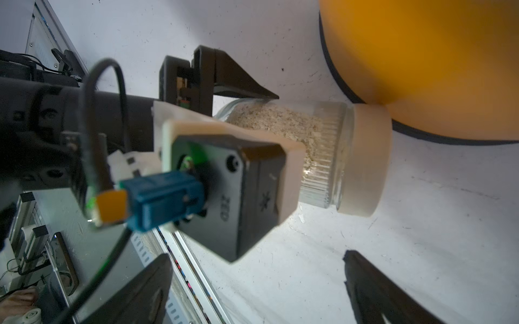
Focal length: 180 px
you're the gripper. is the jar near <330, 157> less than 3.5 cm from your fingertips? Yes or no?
no
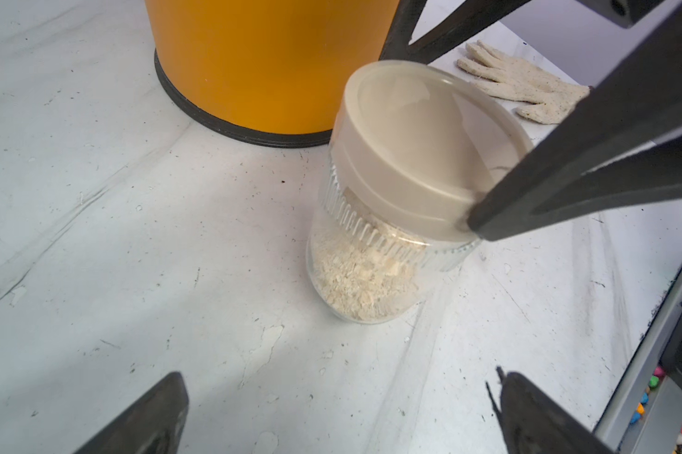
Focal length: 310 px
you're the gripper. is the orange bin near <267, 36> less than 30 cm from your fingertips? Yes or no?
yes
